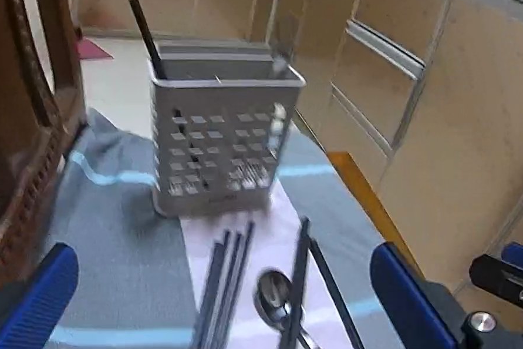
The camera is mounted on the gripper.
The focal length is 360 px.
Does the grey perforated utensil holder at (216, 141) measure under 30 centimetres across? Format: JSON Answer: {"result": true}
Tell me whether the grey perforated utensil holder at (216, 141) needs to go down or up in the image to reach the metal spoon at (279, 304). Format: JSON Answer: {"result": "down"}
